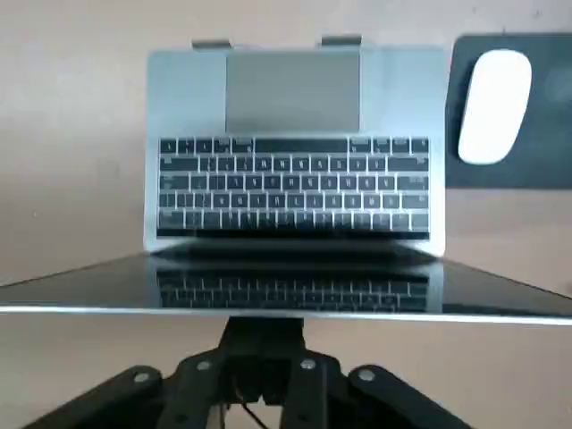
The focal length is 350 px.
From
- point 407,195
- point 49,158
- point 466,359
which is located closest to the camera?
point 407,195

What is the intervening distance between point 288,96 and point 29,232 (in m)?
0.41

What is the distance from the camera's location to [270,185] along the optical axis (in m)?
0.35

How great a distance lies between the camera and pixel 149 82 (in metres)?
0.36

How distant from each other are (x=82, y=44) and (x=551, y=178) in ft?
1.83

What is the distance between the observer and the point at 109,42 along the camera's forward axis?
386 mm

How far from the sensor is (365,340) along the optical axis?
48.7 cm

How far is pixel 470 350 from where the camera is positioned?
0.48 metres

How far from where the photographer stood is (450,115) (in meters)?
0.38

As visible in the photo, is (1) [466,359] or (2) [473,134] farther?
(1) [466,359]

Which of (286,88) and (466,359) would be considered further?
(466,359)

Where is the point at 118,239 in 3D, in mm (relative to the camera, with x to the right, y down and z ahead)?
(-232, 30, 468)

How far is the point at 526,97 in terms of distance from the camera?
0.35 metres

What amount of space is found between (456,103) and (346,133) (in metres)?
0.14

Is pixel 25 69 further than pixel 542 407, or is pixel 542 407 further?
pixel 542 407

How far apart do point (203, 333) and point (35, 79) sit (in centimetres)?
39.1

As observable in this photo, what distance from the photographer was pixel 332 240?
0.35 metres

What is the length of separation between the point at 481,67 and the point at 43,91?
0.49m

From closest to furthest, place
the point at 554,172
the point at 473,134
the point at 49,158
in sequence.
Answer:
the point at 473,134 < the point at 554,172 < the point at 49,158

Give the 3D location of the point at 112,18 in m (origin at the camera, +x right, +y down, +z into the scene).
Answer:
(-0.195, -0.221, 0.378)

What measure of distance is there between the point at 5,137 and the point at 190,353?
0.38m

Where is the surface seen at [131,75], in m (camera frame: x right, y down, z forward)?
(-0.181, -0.165, 0.396)

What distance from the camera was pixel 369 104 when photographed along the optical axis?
34.4cm
